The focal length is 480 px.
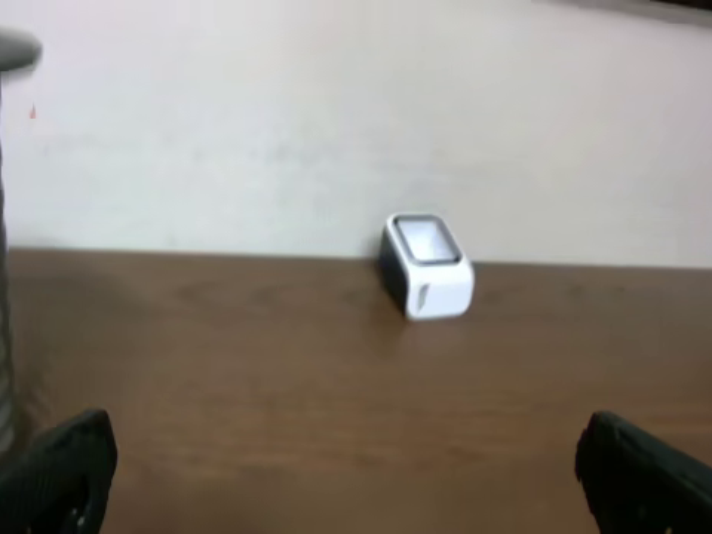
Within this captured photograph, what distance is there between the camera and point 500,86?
0.614 meters

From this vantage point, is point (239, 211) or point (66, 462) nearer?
point (66, 462)

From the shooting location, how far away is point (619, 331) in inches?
24.35

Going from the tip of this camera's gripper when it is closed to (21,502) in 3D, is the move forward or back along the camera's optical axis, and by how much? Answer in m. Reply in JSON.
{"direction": "back", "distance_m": 0.028}

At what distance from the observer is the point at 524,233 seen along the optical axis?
734 millimetres

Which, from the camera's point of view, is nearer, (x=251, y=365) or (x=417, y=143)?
(x=251, y=365)

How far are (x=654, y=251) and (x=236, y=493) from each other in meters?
0.769

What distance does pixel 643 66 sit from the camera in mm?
642

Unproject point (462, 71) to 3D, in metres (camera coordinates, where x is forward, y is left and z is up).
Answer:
(0.596, -0.130, 0.240)

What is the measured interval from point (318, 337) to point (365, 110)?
28.4 cm

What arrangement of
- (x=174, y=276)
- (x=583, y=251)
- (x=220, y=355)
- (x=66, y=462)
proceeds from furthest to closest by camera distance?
(x=583, y=251), (x=174, y=276), (x=220, y=355), (x=66, y=462)

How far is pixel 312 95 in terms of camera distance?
1.875 feet

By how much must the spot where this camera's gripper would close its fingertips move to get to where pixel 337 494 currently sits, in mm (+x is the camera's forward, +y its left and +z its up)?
(258, 11, -134)

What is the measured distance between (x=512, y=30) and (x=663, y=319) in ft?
1.418

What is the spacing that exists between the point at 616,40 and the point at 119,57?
600 mm

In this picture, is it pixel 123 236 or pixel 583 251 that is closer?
pixel 123 236

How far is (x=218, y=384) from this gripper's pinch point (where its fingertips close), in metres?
0.366

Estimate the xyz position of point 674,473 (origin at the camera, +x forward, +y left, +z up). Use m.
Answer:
(0.070, -0.046, -0.030)

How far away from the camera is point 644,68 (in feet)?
2.112

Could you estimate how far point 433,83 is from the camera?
0.595 m

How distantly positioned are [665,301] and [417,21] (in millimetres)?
531

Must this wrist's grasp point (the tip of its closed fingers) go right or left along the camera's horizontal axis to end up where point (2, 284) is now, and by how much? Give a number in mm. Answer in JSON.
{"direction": "left", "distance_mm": 187}

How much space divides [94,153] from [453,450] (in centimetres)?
50.1

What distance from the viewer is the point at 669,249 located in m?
0.812

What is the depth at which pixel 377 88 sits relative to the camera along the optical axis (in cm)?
58.4

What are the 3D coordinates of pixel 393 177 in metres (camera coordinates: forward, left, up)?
(0.645, -0.050, 0.119)

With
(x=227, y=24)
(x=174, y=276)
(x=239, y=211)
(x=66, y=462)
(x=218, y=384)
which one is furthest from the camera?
(x=239, y=211)
